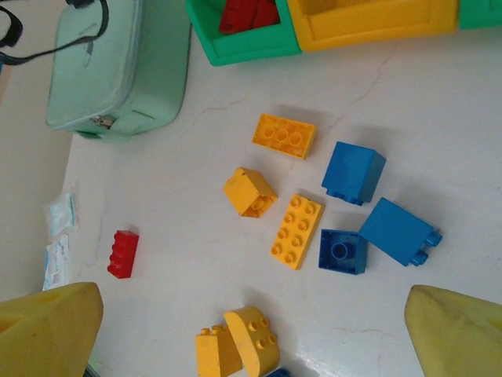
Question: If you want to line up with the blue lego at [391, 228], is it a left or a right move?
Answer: right

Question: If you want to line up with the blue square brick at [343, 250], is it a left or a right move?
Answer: right

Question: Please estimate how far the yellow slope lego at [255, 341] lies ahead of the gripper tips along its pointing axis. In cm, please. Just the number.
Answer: 11.2

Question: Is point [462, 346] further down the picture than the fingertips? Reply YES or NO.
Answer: YES

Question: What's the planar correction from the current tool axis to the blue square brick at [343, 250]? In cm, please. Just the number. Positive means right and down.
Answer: 7.3, 8.4

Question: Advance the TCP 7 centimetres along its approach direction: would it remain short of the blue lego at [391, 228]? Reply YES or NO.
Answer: YES

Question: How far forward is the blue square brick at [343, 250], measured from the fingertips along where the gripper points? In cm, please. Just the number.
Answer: 13.1

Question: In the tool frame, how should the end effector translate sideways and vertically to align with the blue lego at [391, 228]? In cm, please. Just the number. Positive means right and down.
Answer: 9.5, 4.7

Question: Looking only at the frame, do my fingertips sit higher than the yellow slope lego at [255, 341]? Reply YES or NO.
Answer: YES

